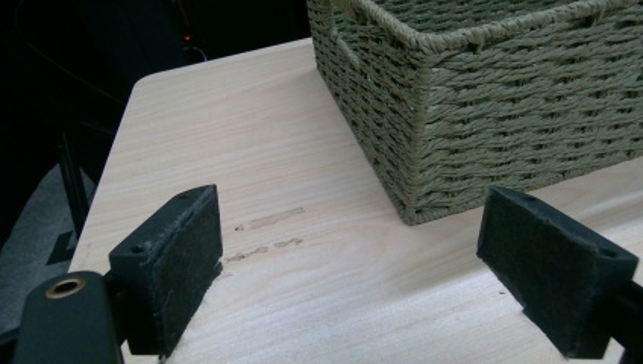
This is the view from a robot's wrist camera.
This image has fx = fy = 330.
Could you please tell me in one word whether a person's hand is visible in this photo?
No

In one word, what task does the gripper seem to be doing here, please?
Reaching

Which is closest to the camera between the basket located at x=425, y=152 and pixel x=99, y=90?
basket located at x=425, y=152

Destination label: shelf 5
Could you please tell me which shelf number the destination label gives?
The label gives shelf 5.

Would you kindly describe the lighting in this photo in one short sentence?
The foreground surface is well lit, while the background at the upper left is very dark.

